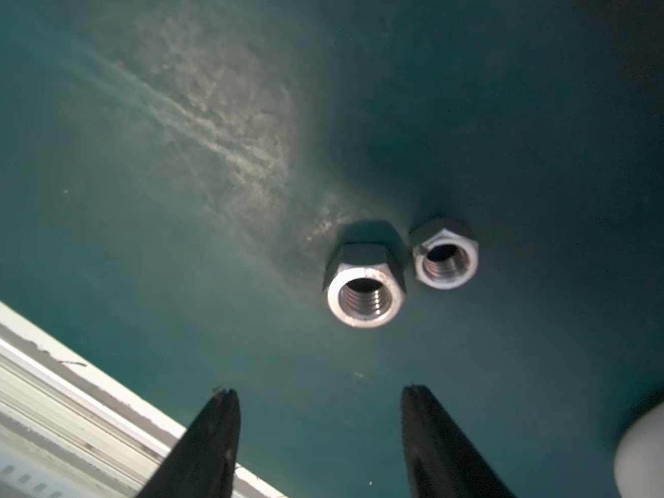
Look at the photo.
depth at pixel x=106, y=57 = 0.085 meters
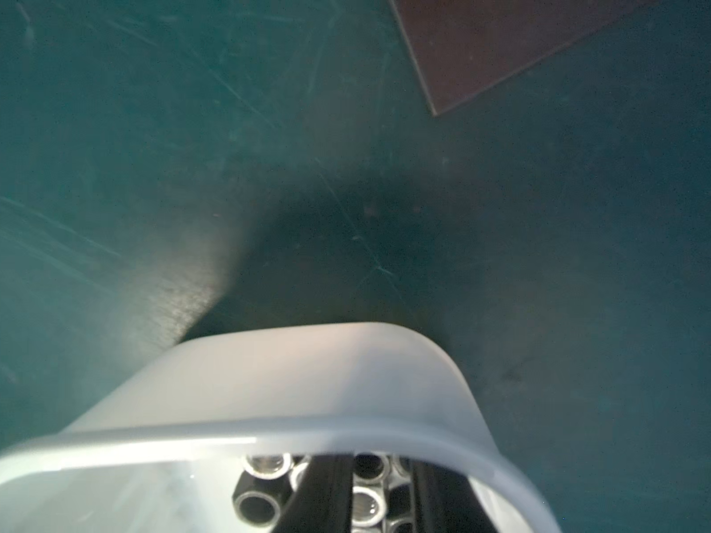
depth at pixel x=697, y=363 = 0.126 meters
